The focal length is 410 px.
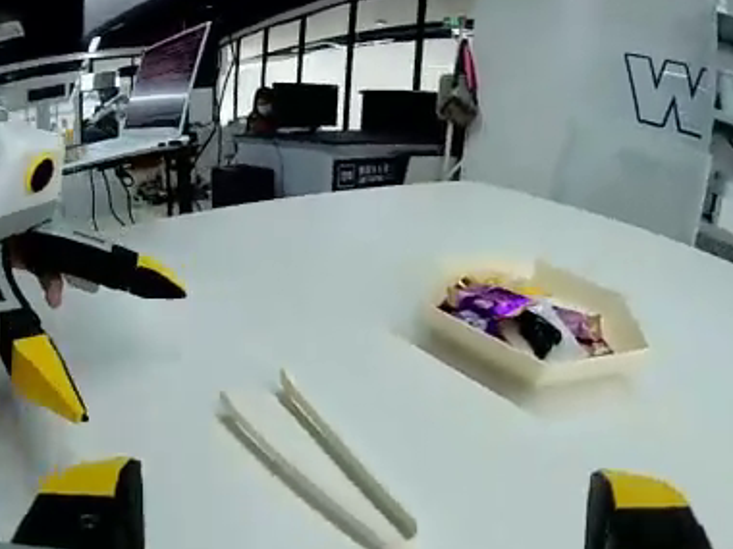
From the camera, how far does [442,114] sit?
248.1 centimetres

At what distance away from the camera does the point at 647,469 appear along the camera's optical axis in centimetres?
19.0

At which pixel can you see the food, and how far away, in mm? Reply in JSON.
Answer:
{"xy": [521, 316], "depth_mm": 297}

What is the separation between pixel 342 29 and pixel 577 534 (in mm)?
4719

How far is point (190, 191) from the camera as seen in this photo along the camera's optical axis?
88.6 cm

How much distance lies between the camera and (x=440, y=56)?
3.185 metres

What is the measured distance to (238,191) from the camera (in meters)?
2.541

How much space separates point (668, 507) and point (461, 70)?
8.917 ft

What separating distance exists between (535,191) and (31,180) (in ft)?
8.428

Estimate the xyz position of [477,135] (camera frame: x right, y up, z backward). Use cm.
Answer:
(74.1, 93.0, -253.5)

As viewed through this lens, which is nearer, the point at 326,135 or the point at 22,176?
the point at 22,176

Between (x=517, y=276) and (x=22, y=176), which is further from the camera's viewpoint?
(x=517, y=276)

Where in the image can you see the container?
(541,355)

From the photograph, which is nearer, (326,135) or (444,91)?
(444,91)

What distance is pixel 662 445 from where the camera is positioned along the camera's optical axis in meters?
0.207

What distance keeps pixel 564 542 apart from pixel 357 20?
4572mm

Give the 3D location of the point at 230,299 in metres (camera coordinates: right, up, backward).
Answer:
(-0.132, -0.024, -0.378)

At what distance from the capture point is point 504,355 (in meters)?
0.266

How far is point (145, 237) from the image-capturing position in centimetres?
53.8
